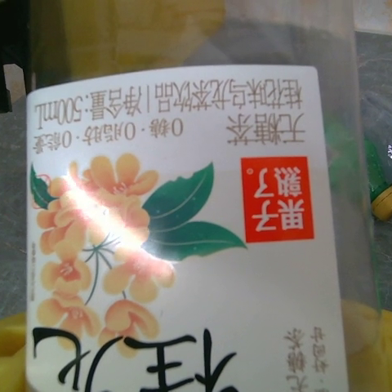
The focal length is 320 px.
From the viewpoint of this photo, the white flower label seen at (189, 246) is 2.1 inches away.
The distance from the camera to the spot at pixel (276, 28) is 2.3 inches.
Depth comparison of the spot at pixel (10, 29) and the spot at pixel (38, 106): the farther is the spot at pixel (10, 29).
